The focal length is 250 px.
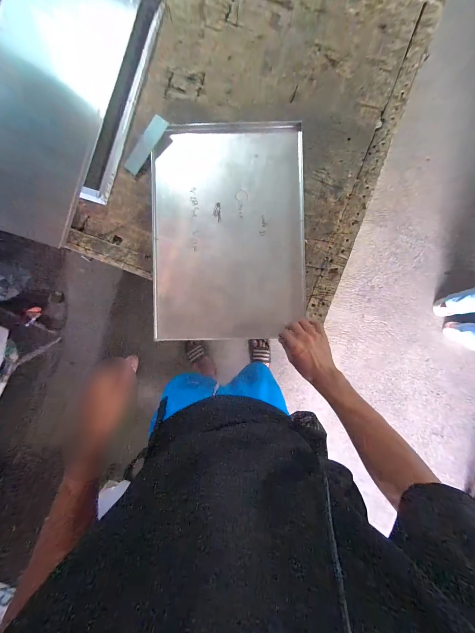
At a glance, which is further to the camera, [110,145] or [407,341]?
[407,341]

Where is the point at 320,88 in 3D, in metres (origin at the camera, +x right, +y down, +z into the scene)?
(0.195, -0.536, 0.583)

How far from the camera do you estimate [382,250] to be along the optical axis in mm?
1354

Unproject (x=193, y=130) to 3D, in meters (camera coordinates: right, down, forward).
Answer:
(-0.102, -0.437, 0.582)

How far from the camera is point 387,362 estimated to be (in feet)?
4.469

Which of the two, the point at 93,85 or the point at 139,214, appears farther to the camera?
the point at 93,85

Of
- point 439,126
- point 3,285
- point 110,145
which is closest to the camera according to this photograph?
point 110,145

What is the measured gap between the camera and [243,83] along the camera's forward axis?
59.1 cm

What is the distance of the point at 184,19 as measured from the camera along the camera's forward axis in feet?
1.904

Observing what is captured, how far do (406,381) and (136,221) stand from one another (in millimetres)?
1508

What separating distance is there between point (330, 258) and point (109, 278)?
4.323ft

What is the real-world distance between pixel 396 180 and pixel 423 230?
32.4 cm

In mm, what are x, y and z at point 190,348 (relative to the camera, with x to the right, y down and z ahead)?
(-254, 174, 1332)

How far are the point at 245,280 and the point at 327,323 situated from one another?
0.957 m

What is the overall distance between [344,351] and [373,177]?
0.998 metres

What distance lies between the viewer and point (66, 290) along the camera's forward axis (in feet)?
4.520

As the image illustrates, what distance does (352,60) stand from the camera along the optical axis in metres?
0.576

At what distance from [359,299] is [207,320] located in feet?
3.541

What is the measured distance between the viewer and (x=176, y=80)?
587mm

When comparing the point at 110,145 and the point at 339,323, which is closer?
the point at 110,145

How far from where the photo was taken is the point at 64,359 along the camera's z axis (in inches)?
53.77

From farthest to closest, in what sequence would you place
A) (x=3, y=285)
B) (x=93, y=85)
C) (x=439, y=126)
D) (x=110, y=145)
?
(x=439, y=126) > (x=3, y=285) > (x=93, y=85) > (x=110, y=145)

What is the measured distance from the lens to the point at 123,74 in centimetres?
57.2
